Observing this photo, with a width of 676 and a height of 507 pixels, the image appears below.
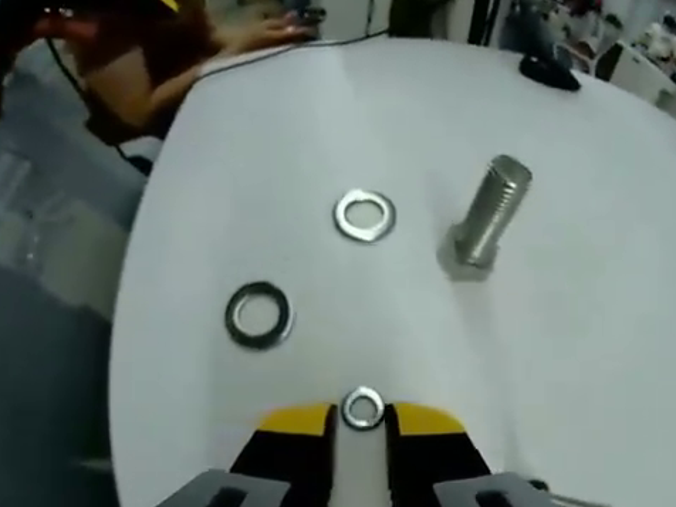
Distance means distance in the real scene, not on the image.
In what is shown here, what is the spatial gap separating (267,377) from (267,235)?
0.08 meters

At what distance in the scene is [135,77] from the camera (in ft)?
1.25

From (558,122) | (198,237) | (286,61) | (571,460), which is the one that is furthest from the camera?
(286,61)

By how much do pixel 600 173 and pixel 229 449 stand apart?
0.35 m

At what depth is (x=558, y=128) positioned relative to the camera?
0.759 ft

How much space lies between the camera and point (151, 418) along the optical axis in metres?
0.12

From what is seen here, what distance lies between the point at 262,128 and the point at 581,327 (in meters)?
0.27

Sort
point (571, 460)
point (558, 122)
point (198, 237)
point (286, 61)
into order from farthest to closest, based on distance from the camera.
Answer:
point (286, 61) > point (558, 122) > point (198, 237) > point (571, 460)

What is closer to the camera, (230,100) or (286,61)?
(230,100)

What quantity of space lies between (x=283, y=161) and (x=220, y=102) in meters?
0.13

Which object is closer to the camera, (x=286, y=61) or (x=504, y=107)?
(x=504, y=107)

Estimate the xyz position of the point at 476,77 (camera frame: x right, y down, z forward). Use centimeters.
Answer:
(15.7, -20.8, 28.1)

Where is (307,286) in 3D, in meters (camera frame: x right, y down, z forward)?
(-0.016, 0.017, 0.152)

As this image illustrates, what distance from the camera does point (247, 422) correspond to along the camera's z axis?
117 mm

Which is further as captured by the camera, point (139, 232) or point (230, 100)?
point (230, 100)

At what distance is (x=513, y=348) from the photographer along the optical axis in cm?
12.7

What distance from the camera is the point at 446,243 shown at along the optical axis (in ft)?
0.53

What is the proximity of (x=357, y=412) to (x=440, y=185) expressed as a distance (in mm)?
145

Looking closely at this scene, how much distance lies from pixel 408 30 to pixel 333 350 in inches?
85.59

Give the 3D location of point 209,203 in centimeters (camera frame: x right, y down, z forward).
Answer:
(-8.6, -3.4, 18.8)

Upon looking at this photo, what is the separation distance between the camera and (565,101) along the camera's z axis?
0.891ft

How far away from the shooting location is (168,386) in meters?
0.13

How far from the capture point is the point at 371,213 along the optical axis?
0.573ft
